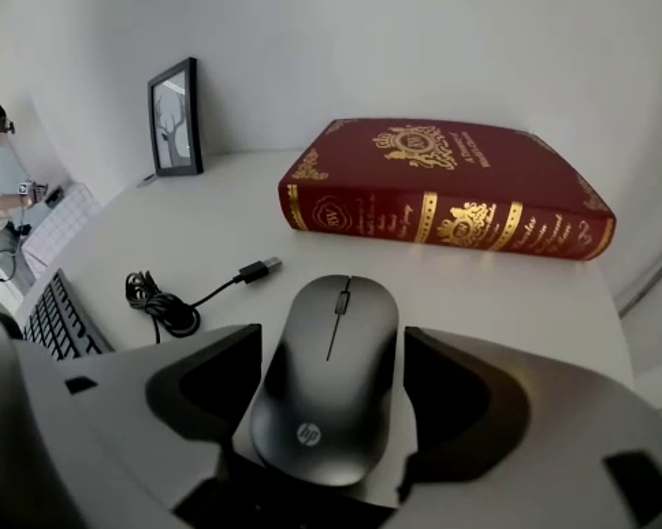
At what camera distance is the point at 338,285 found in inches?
4.24

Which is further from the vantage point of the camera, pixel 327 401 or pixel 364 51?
pixel 364 51

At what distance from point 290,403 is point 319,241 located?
0.119 m

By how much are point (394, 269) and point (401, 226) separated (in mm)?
31

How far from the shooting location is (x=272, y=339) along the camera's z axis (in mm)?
126

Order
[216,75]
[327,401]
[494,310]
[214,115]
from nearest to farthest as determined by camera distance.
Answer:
1. [327,401]
2. [494,310]
3. [216,75]
4. [214,115]

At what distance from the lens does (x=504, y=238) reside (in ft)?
0.391

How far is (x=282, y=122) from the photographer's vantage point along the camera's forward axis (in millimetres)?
266

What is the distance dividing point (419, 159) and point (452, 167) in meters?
0.026

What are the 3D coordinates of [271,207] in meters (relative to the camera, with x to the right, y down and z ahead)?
(-0.063, -0.059, 0.205)

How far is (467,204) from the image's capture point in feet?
0.371

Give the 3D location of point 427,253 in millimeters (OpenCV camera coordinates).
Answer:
(72, -7, 147)

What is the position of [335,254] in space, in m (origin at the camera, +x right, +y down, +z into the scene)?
(0.004, -0.007, 0.158)

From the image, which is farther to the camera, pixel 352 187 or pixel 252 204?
pixel 252 204

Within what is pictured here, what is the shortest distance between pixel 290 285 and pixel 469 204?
0.133 metres

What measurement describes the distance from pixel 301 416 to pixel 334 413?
13 mm

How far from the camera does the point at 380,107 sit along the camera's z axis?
0.213m

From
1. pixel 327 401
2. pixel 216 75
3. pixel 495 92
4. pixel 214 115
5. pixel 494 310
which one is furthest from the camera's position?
pixel 214 115

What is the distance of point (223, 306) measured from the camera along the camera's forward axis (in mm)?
142

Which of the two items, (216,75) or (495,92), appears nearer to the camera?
(495,92)

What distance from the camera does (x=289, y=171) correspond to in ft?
0.494

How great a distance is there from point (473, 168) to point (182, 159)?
42.6cm

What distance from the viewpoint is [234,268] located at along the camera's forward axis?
16.2 centimetres
